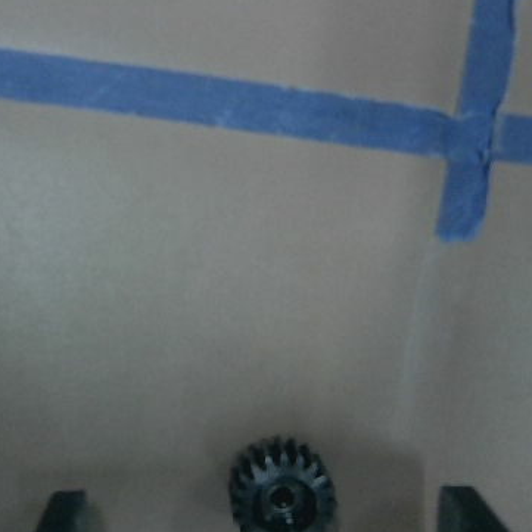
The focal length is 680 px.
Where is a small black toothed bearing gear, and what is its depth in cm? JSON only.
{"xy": [283, 501], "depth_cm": 14.4}
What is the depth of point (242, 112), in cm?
14.0
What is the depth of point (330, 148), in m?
0.142
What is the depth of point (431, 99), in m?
0.141
